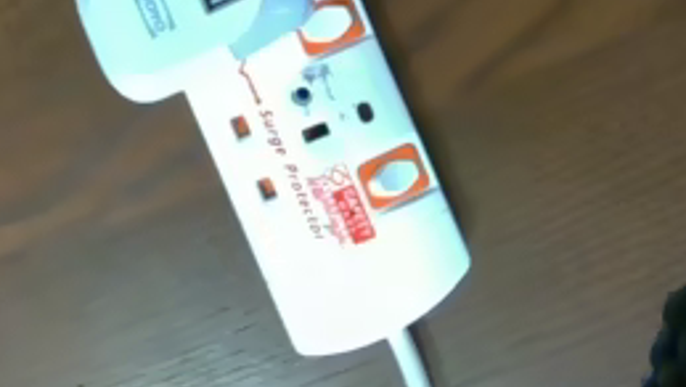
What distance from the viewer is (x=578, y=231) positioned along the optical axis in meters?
0.317

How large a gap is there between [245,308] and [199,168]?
0.054m

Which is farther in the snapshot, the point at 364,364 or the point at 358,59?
the point at 364,364

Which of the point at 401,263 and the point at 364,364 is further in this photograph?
the point at 364,364

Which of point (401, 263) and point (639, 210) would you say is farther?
point (639, 210)

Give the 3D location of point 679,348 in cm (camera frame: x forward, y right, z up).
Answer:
(9.4, 3.2, -1.5)

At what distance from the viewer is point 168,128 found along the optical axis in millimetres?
312

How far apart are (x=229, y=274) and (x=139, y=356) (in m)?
0.048

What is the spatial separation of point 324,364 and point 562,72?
0.437 feet

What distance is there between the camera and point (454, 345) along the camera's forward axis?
325 mm

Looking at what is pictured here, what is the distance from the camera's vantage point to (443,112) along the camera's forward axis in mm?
310

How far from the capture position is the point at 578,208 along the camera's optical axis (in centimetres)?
31.5

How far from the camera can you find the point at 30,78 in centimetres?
30.9

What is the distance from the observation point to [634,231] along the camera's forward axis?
1.039 feet

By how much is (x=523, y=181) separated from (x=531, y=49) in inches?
1.80

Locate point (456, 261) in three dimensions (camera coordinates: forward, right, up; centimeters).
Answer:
(30.2, 3.6, -2.1)

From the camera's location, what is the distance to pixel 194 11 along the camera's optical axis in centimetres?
24.7

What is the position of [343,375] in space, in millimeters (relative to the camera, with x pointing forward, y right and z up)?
(328, -2, -65)

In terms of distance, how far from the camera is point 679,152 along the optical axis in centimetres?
31.1

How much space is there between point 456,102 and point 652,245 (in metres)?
0.080
